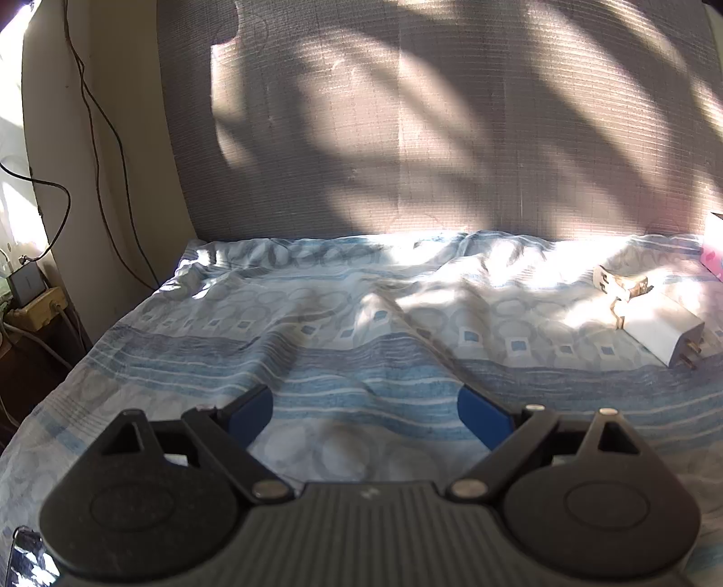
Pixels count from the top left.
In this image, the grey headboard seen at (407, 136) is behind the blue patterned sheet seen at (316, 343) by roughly 81 mm.
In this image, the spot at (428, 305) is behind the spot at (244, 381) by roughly 65 mm.
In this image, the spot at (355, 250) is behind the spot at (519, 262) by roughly 57 mm.
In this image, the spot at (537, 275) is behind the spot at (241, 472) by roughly 242 mm.
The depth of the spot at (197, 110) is 332 mm.
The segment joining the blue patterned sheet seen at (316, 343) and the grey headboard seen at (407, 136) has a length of 245 mm.
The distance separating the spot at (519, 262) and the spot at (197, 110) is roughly 429 mm.
